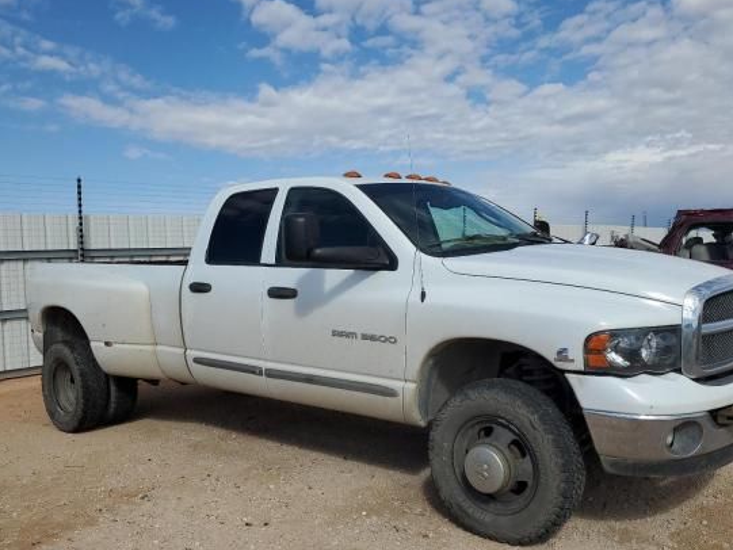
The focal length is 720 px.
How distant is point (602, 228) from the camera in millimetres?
19405

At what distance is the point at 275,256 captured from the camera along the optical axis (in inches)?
185

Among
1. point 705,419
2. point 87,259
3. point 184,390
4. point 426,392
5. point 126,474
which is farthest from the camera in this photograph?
point 87,259

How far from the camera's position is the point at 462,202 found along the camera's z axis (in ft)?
15.8

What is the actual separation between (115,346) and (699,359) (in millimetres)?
4207

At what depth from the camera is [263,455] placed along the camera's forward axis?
517 centimetres

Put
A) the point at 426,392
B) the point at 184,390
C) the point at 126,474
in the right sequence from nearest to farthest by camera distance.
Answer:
the point at 426,392 < the point at 126,474 < the point at 184,390

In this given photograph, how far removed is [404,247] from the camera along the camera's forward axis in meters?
4.05

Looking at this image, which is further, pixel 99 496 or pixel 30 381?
pixel 30 381

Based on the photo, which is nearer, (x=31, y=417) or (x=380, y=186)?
(x=380, y=186)

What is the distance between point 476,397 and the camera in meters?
3.62

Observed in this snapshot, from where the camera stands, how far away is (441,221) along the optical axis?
438 cm

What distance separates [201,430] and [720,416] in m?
4.08

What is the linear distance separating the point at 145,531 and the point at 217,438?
1.81m

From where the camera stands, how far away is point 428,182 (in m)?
5.02

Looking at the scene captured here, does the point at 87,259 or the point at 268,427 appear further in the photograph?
the point at 87,259

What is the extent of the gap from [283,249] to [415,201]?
35.7 inches

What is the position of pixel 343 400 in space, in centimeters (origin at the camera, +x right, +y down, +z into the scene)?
(-14, 75, 429)

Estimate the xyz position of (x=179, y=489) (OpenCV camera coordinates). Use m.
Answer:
(-1.18, 1.35, 4.53)

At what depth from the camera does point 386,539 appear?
3.71 metres

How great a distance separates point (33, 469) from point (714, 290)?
4.57m

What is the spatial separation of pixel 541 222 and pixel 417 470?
198cm

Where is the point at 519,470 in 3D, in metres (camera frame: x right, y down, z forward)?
(0.76, 0.97, 3.50)
